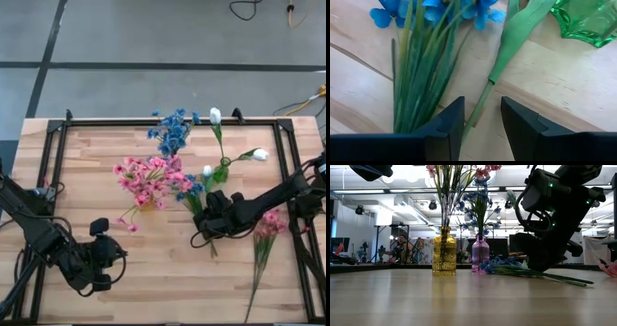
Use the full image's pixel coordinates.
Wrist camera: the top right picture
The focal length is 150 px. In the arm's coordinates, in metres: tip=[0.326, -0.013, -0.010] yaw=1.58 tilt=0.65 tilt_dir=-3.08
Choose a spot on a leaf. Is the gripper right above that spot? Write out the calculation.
Leaf: pixel (509, 49)
Spot straight below the gripper: (486, 105)
Gap right in the image ≈ 0.017 m
Gap up in the image ≈ 0.040 m
Image right, in the arm's axes = (cos(yaw), sin(yaw)) = (cos(1.58), sin(1.58)) = (-0.009, 1.000)
Image up, in the arm's axes = (-sin(yaw), cos(yaw)) = (-1.000, -0.009)
Move = gap right * image right + gap up * image up = 0.017 * (-0.009, 1.000) + 0.040 * (-1.000, -0.009) = (-0.040, 0.017) m
New position = tip + move = (0.326, -0.013) + (-0.040, 0.017) = (0.286, 0.004) m
Length of the move = sqrt((-0.040)^2 + 0.017^2) = 0.043 m
Lined up (within 0.02 m)? 0.043 >= 0.02, so no
